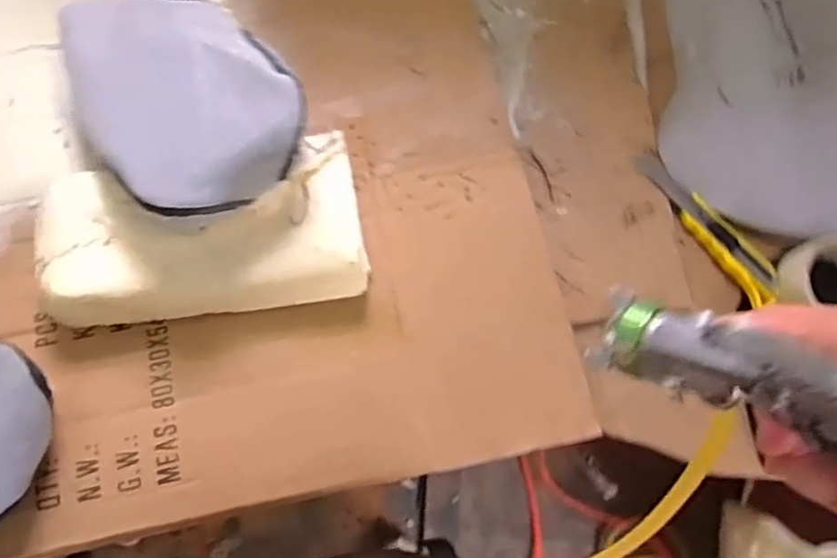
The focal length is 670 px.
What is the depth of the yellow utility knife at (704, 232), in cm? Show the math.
Edges: (648, 152), (773, 303)
True size across the line of sight ~ 19.8 cm
Size in the image = sqrt((773 - 648)**2 + (303 - 152)**2) = 196 px
Depth = focal length * true size / size in the image = 670 * 19.8 / 196 = 67.7 cm
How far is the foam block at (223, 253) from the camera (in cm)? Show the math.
Edges: (34, 264), (360, 212)
True size across the line of sight ~ 30.9 cm
Size in the image = sqrt((360 - 34)**2 + (264 - 212)**2) = 330 px
Depth = focal length * true size / size in the image = 670 * 30.9 / 330 = 62.7 cm
